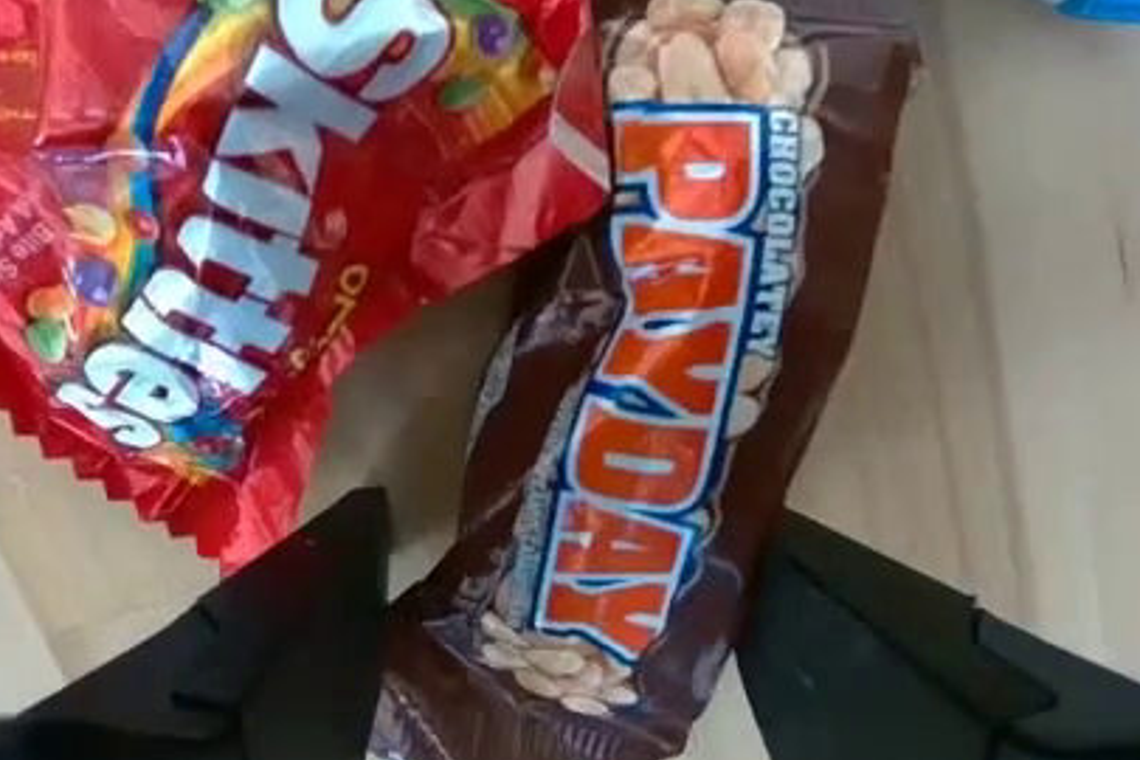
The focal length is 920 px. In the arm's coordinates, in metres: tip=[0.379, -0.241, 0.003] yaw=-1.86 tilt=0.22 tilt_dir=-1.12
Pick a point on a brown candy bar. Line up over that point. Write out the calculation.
Brown candy bar: pixel (651, 392)
Going straight down, the gripper lands at: (559, 530)
Error right in the image ≈ 0.002 m
Error up in the image ≈ 0.021 m
Image right, in the arm's axes = (cos(yaw), sin(yaw)) = (cos(-1.86), sin(-1.86)) = (-0.285, -0.958)
Image up, in the arm's axes = (-sin(yaw), cos(yaw)) = (0.958, -0.285)
Move = error right × image right + error up × image up = 0.002 × (-0.285, -0.958) + 0.021 × (0.958, -0.285) = (0.020, -0.008) m
Target = tip + move = (0.379, -0.241) + (0.020, -0.008) = (0.399, -0.249) m
Length of the move = √(0.020² + (-0.008)²) = 0.022 m
Lined up already (within 0.02 m)? 0.022 ≥ 0.02, so no
